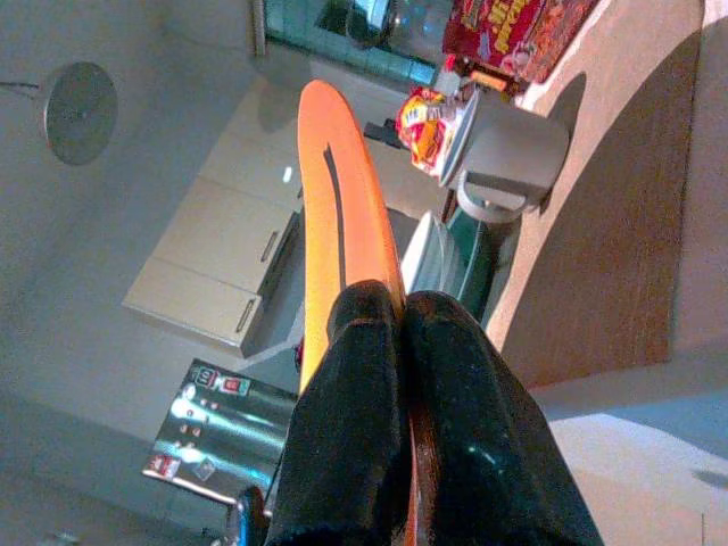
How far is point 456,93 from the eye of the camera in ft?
2.081

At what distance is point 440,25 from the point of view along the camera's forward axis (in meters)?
0.574

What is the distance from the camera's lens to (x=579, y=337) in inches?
9.03

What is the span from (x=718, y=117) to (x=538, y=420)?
18.8 cm

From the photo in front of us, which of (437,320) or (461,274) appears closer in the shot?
(437,320)

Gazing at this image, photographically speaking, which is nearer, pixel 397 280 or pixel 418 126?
pixel 397 280

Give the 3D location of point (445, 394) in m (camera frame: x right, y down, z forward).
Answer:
(0.011, 0.017, 0.062)

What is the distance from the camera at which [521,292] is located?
339mm

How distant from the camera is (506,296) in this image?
36.6cm

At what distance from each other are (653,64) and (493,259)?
0.212 metres

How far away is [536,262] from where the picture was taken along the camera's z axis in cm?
33.0

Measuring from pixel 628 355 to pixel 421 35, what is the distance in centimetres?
52.5

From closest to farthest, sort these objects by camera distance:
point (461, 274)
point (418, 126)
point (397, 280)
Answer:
point (397, 280)
point (461, 274)
point (418, 126)

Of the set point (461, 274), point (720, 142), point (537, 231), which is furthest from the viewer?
point (461, 274)

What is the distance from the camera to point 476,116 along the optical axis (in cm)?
34.8

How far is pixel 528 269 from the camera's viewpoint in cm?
34.1

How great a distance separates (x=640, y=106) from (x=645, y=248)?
0.322 feet

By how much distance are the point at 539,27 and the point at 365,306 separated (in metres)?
0.460

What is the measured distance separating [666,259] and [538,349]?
10.2 cm

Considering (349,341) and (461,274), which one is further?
(461,274)

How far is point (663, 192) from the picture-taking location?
20.2cm

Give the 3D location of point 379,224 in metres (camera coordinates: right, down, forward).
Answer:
(0.003, -0.009, 0.101)

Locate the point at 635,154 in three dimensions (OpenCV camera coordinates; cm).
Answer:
(14.2, -5.9, 23.9)
